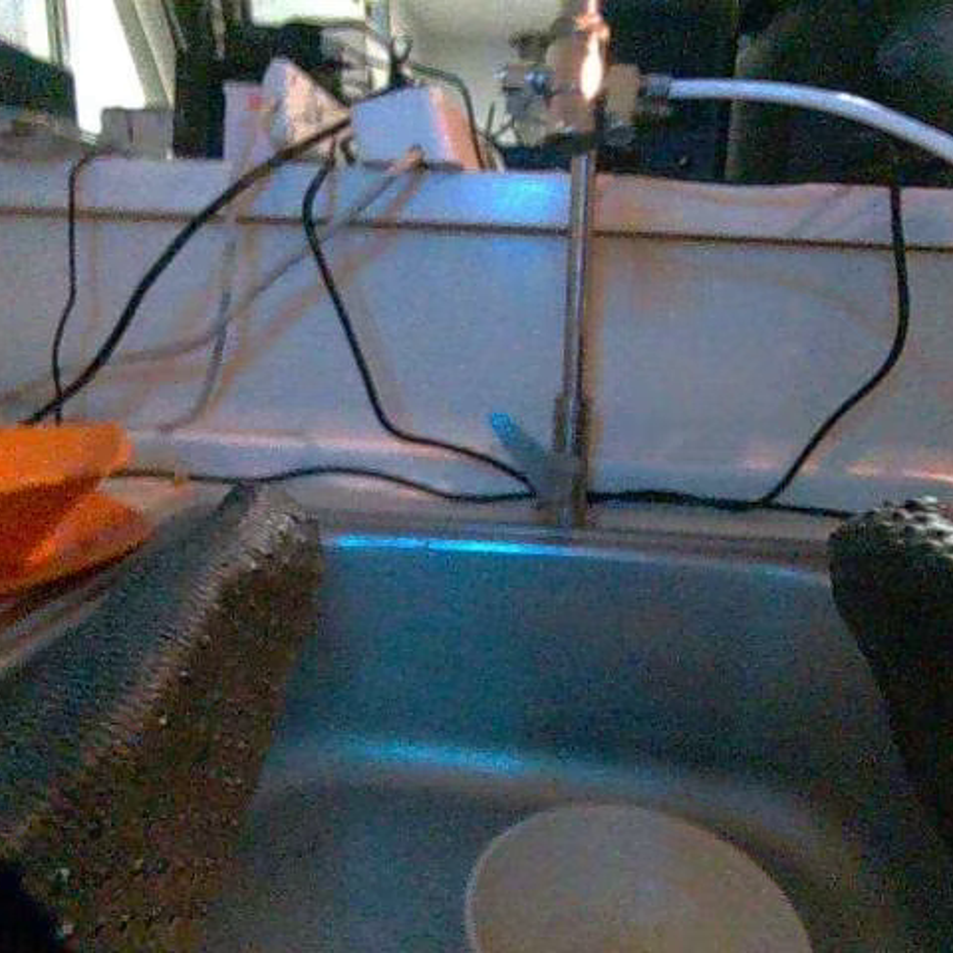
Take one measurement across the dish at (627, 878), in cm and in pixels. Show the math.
Physical size ~ 15.7 cm
Opposite edges: (471, 878), (771, 878)
Size in the image = 771 - 471 = 300 px
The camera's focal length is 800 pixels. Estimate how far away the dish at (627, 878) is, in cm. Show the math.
Distance from the camera = focal length * physical size / size in the image = 800 * 15.7 / 300 = 41.9 cm
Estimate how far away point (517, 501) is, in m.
0.579
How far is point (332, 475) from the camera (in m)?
0.595
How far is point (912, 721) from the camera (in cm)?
8.4
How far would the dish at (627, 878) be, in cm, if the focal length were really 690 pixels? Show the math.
Distance from the camera = focal length * physical size / size in the image = 690 * 15.7 / 300 = 36.1 cm
